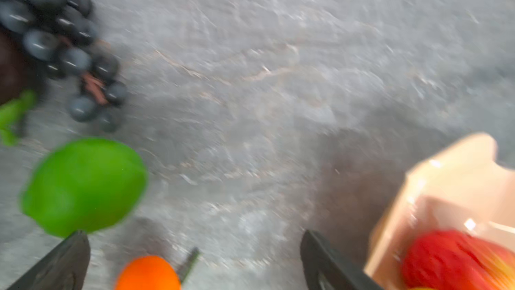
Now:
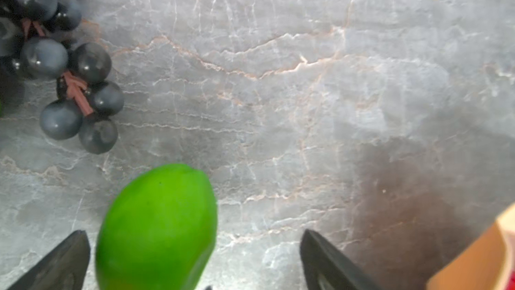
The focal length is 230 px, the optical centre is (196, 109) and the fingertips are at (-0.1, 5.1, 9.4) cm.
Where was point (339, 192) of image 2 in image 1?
[300, 171]
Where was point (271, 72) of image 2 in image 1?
[241, 78]
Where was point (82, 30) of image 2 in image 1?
[97, 47]
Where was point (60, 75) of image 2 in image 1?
[83, 75]
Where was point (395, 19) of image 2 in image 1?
[336, 40]
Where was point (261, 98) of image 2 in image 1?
[234, 97]
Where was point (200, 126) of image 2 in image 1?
[186, 118]
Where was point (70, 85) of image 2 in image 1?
[89, 82]
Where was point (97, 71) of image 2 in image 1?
[110, 73]
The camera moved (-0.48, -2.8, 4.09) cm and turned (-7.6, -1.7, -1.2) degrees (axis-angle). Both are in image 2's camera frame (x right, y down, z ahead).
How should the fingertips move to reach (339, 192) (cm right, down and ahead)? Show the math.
Same point in image 1: (300, 171)
Lens distortion: small
Corrected for the turn = (300, 171) rotated by (7.6, 1.7, 1.2) degrees = (304, 142)
Disparity in y = 142 - 192 = -50 px
Pixels from centre = 142 - 109 = 33 px
Depth = (focal length * move down - pixels from centre * move ahead) / disparity = (230 * (-2.8) - 33 * 4.09) / (-50) = (-644 - 134.97) / (-50) = -778.97 / (-50) = 15.6 cm
Right of the camera ~ 9.8 cm
Down from the camera ~ 5.2 cm
From the fingertips = (right, down, depth) - fingertips = (9.8, 5.2, 15.6) - (-0.1, 5.1, 9.4) = (9.9, 0.1, 6.2) cm
Between the fingers? no
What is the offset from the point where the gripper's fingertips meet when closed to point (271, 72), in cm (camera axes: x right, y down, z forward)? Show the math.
Same point in image 1: (241, 78)
Lens distortion: small
Corrected for the turn = (241, 78) rotated by (7.6, 1.7, 1.2) degrees = (250, 47)
Disparity in y = 47 - 72 = -25 px
Pixels from centre = 47 - 109 = -62 px
Depth = (focal length * move down - pixels from centre * move ahead) / disparity = (230 * (-2.8) - (-62) * 4.09) / (-25) = (-644 - (-253.58)) / (-25) = -390.42 / (-25) = 15.6 cm
Right of the camera = (x - centre x) * depth / focal length = (271 - 196) * 15.6 / 230 = 5.1 cm
Down from the camera = (y - centre y) * depth / focal length = (72 - 109) * 15.6 / 230 = -2.5 cm
From the fingertips = (right, down, depth) - fingertips = (5.1, -2.5, 15.6) - (-0.1, 5.1, 9.4) = (5.2, -7.6, 6.2) cm
Between the fingers? no
